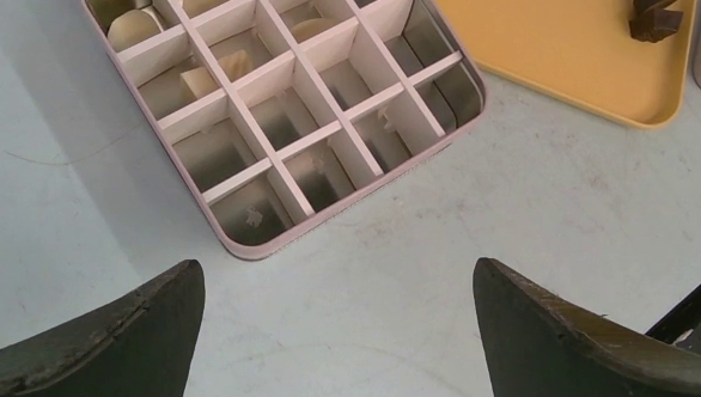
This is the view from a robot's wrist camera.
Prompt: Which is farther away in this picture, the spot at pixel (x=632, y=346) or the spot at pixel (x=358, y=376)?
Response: the spot at pixel (x=358, y=376)

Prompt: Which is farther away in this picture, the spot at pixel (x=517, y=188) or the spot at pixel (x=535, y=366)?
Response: the spot at pixel (x=517, y=188)

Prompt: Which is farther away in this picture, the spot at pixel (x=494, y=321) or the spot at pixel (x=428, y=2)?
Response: the spot at pixel (x=428, y=2)

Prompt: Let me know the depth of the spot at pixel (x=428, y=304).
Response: 33.7 centimeters

